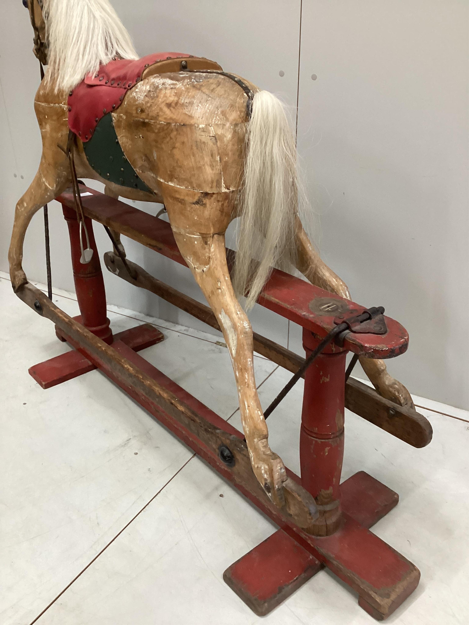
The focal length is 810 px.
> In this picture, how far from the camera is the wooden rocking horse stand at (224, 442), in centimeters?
166.7
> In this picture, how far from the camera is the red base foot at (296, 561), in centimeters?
170.1
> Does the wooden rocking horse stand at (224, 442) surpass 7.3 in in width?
Yes
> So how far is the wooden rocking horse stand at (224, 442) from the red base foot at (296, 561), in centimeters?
29.9
